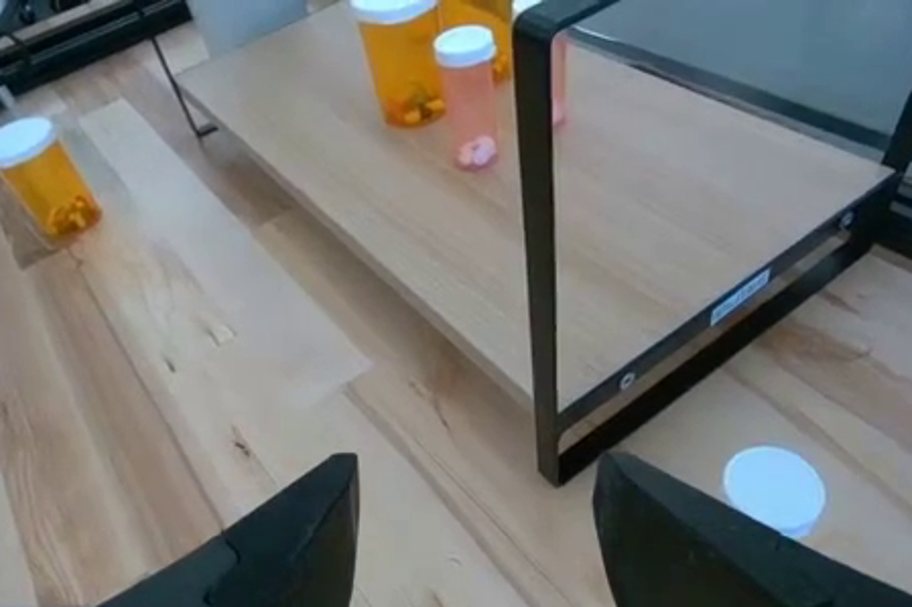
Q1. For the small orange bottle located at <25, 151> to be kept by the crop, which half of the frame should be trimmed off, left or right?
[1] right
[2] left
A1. 1

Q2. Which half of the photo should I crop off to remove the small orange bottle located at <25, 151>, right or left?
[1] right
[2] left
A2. 2

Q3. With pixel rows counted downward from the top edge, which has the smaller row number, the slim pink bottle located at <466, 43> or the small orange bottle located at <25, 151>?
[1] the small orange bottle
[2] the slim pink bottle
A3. 2

